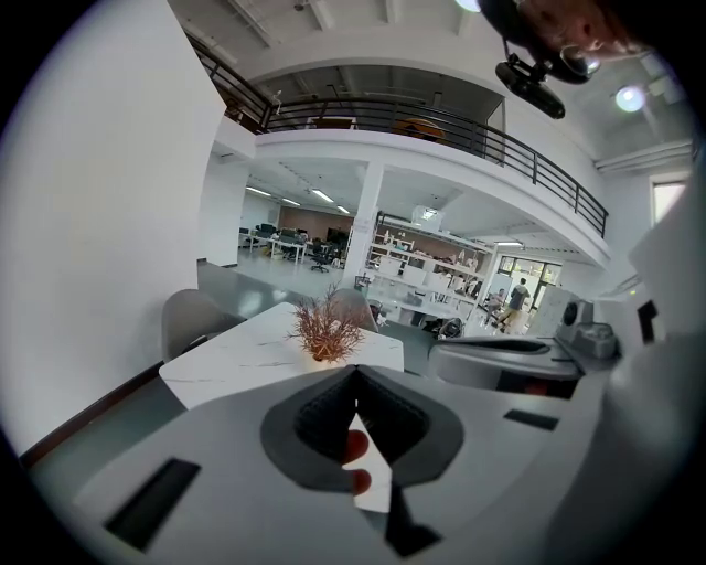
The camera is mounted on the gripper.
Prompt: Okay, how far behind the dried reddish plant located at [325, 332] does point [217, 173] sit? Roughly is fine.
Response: Point [217, 173] is farther by 2.3 m.

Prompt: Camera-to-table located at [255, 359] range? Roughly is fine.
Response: The table located at [255, 359] sits about 0.5 m away.

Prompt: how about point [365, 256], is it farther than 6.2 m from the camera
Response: Nope.

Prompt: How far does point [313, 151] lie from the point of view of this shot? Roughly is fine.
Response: Looks like 2.2 m.

